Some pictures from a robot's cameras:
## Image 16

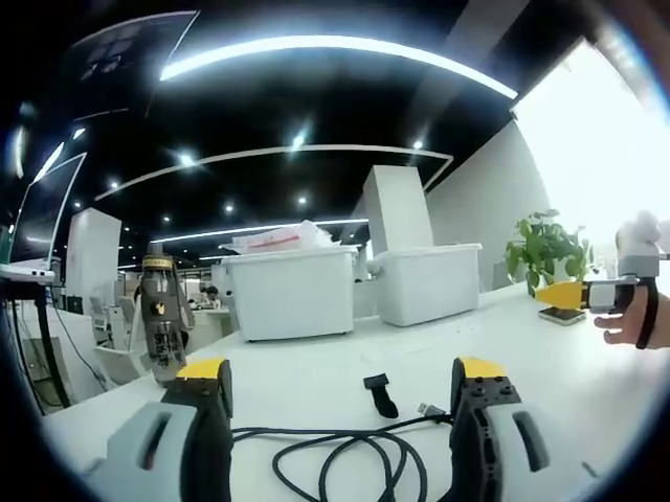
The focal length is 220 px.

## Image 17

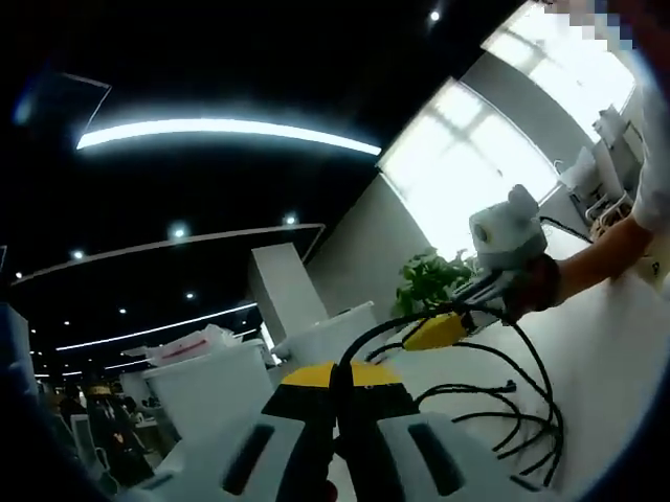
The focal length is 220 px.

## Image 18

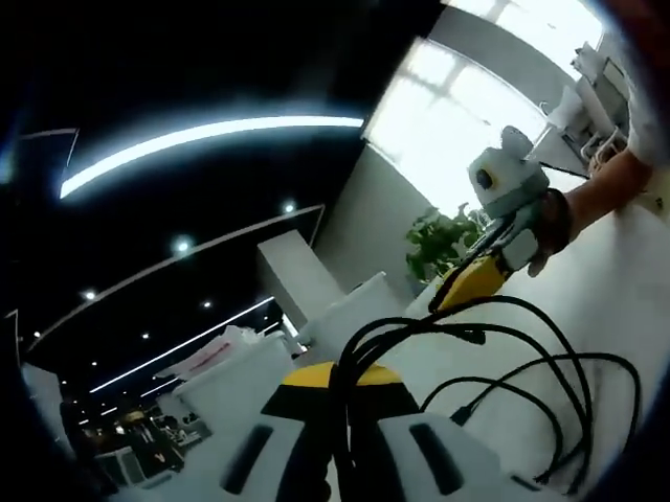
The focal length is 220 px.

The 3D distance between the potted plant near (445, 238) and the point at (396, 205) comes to 2.21 meters.
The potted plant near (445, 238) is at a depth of 0.85 meters.
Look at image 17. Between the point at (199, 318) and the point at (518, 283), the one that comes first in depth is the point at (518, 283).
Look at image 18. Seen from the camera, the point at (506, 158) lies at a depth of 0.15 meters.
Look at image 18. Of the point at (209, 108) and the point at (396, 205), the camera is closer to the point at (209, 108).
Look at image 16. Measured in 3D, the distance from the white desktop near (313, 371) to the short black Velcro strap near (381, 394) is 0.16 meters.
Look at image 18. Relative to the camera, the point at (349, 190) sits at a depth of 3.53 meters.
